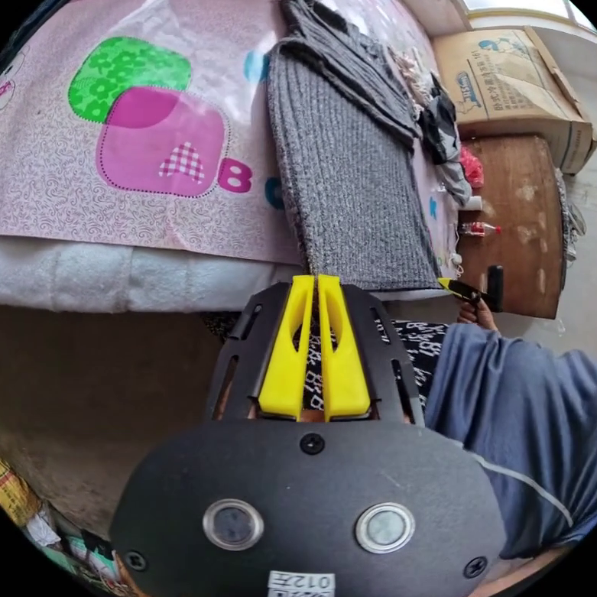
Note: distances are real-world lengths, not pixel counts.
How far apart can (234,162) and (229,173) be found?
1.8cm

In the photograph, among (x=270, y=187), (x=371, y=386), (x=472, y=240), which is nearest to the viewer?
(x=371, y=386)

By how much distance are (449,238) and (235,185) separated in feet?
3.811

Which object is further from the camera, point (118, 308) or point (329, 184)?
point (329, 184)

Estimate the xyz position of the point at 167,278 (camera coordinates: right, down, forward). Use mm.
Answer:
(-146, -20, 213)

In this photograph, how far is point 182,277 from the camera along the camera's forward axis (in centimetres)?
22.4

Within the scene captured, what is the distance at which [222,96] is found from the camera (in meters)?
0.195

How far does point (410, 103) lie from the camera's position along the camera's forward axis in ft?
1.578

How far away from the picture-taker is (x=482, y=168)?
914mm

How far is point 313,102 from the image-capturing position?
0.922ft

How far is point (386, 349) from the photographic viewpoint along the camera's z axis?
7.9cm

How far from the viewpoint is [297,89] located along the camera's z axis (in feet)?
0.837

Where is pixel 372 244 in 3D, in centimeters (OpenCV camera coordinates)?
(16.3, -11.6, 44.4)

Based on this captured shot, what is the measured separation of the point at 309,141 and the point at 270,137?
0.072 m

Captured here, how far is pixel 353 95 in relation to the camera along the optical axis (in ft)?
1.059

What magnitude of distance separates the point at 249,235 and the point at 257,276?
0.056 metres

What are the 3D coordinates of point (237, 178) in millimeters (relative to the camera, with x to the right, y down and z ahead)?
(-79, -150, 240)

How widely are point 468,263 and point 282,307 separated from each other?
1469 mm

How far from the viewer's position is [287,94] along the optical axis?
0.246m

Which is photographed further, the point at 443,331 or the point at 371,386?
the point at 443,331

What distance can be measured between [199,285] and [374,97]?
570 millimetres

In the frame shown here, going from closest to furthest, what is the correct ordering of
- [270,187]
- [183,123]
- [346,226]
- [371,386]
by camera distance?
1. [371,386]
2. [183,123]
3. [270,187]
4. [346,226]

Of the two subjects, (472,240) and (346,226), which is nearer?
(346,226)
